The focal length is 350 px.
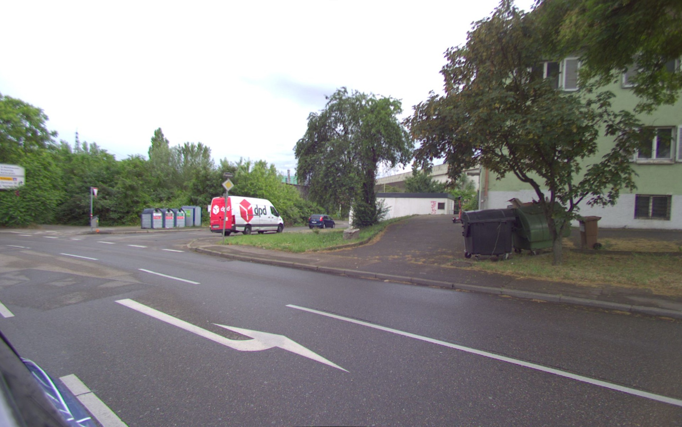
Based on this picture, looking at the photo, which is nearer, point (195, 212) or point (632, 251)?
point (632, 251)

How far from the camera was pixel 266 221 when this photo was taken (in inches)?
1025

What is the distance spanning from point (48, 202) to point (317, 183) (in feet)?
80.1

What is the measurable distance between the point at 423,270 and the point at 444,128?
3.53 m

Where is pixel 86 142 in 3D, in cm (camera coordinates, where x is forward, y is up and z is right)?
(4618, 877, -3252)

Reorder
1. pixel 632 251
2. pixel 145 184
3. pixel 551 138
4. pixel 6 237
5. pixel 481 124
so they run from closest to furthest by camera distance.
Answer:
pixel 481 124, pixel 551 138, pixel 632 251, pixel 6 237, pixel 145 184

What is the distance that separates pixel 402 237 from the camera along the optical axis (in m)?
14.8

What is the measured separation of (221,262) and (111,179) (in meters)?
34.4

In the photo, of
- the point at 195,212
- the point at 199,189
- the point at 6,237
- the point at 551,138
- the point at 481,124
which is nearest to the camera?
the point at 481,124

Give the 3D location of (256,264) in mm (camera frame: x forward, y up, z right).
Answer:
(11701, -1685, -2624)

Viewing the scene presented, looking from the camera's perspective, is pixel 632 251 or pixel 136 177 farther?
pixel 136 177

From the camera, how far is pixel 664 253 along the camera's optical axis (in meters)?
8.96

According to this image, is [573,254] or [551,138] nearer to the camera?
[551,138]

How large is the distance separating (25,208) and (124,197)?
28.6ft

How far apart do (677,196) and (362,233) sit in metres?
12.2

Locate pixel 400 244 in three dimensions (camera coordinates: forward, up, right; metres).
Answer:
(13.41, -1.17, 2.46)

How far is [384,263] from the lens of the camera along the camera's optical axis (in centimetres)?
1054

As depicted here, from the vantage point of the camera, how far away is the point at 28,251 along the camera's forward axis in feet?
47.9

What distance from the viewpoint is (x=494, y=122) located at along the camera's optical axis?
7773 millimetres

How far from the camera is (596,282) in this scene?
7.37 meters

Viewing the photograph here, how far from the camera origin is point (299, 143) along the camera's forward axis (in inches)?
714

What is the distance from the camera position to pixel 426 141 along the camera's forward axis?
8.82 m

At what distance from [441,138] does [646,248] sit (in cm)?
671
